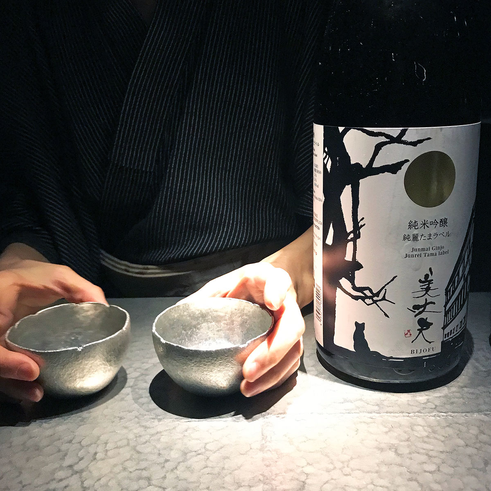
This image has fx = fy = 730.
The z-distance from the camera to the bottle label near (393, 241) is four hundred forty-three millimetres.
